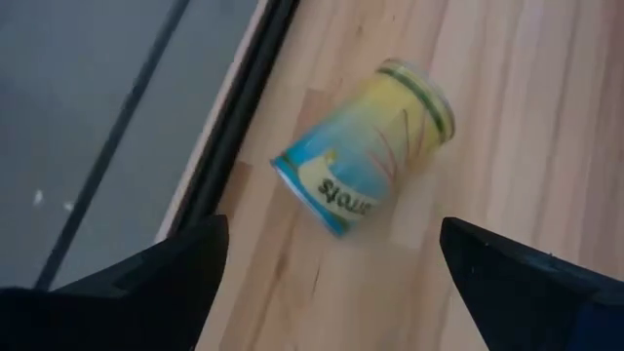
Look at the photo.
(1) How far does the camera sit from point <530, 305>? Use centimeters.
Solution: Around 7.0 centimeters
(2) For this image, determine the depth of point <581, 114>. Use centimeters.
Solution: Around 21.8 centimeters
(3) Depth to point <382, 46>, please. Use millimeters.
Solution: Around 264 millimeters
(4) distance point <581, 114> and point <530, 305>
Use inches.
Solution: Around 8.5 inches
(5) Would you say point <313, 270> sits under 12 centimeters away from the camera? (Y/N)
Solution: N
